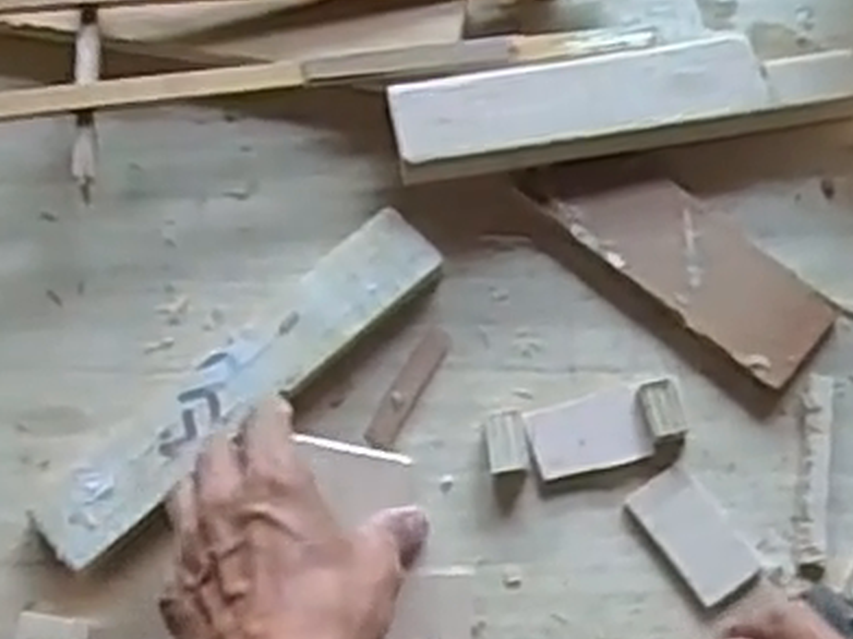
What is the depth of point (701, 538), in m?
0.60
